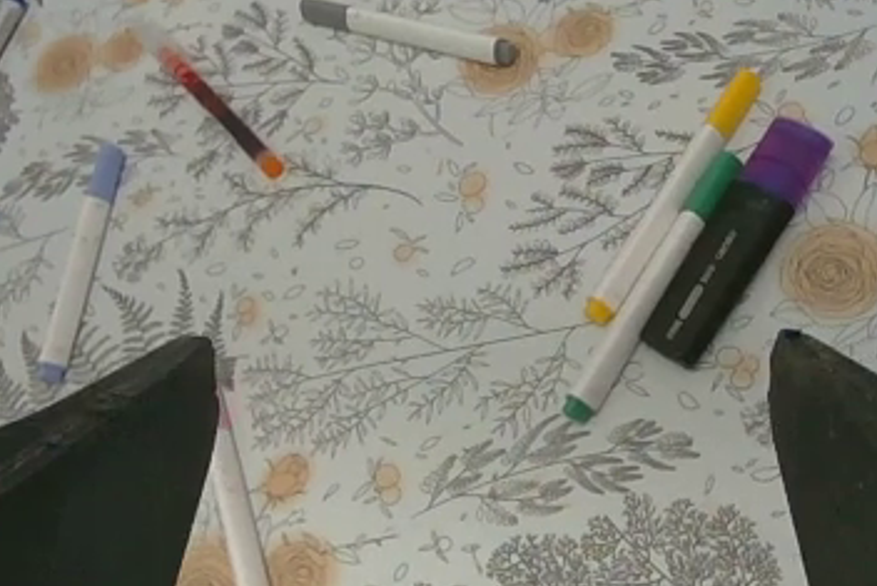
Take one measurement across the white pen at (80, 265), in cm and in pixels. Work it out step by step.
Real size ≈ 12.5 cm
Opposite edges: (47, 383), (114, 145)
Size in pixels = √((114 − 47)² + (383 − 145)²) = 247 px
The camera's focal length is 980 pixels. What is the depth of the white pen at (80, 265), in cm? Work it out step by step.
Distance = focal length × real size / size in pixels = 980 × 12.5 / 247 = 49.6 cm
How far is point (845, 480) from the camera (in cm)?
11.7
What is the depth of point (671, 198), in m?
0.394
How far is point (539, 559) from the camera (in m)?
0.358
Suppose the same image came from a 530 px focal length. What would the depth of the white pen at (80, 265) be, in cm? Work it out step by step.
Distance = focal length × real size / size in pixels = 530 × 12.5 / 247 = 26.8 cm
